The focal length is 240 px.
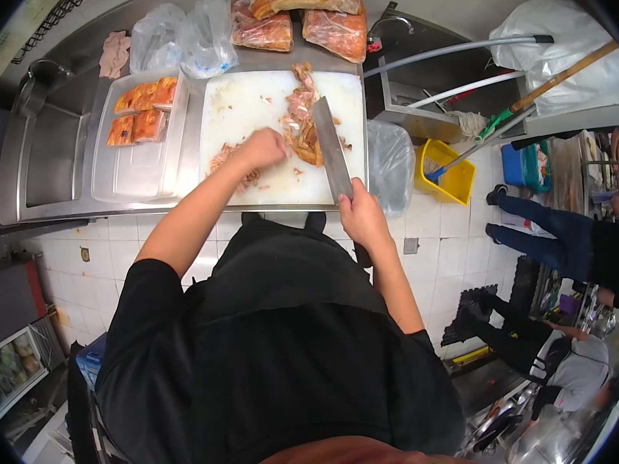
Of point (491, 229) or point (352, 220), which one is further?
point (491, 229)

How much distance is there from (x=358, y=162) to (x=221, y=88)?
38.9 cm

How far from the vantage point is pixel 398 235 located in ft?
4.957

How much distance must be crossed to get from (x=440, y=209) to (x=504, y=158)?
1103mm

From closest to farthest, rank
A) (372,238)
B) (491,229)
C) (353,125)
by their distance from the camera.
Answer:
(372,238)
(353,125)
(491,229)

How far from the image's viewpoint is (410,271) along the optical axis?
1.577 meters

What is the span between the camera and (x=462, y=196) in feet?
3.974

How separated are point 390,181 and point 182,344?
1.033 metres

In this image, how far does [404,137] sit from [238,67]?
0.734m

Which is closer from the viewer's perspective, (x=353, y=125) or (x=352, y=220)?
(x=352, y=220)

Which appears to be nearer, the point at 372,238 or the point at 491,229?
the point at 372,238

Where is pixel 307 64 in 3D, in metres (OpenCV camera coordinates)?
(-0.004, -0.413, 0.481)

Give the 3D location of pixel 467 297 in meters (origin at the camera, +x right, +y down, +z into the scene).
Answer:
(1.385, 0.568, 1.684)

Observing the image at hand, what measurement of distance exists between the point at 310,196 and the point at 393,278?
25.9 cm

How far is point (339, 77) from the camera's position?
50.1cm

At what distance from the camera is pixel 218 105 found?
486 millimetres

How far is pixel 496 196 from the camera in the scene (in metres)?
1.498

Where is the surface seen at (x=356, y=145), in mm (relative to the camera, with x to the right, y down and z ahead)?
(112, -205, 528)

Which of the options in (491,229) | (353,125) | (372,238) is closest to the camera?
(372,238)

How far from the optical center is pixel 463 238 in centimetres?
158.1

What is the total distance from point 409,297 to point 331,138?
31.8cm

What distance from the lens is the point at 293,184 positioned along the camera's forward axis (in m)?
0.529

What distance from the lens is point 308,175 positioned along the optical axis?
0.528 metres
